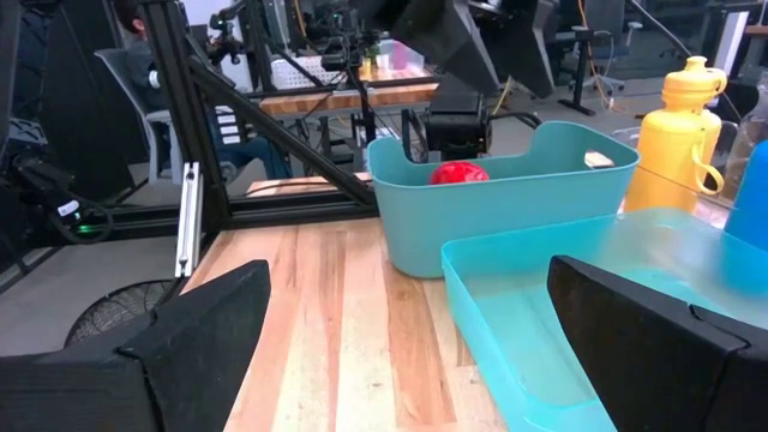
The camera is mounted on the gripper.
**Question:** If the pull-tab lid swapped spots with whatever lies at the centre of the frame, would the centre item head right or left?
**Answer:** right

**Question:** Suppose a grasp at the current spot misses the pull-tab lid. Seen from the camera, which side of the empty grasp is the pull-tab lid on, left or right?
**Answer:** right

